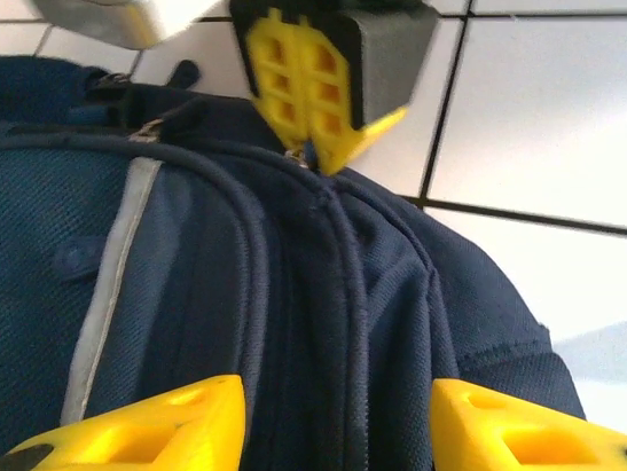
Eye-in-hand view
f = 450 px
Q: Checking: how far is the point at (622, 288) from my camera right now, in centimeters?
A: About 15.9 centimeters
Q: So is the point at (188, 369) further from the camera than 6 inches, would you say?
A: No
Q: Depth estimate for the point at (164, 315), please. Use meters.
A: About 0.121 meters
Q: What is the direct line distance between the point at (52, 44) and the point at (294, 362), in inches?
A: About 13.2 inches
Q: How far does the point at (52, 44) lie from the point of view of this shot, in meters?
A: About 0.333 meters
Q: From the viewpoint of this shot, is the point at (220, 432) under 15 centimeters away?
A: Yes
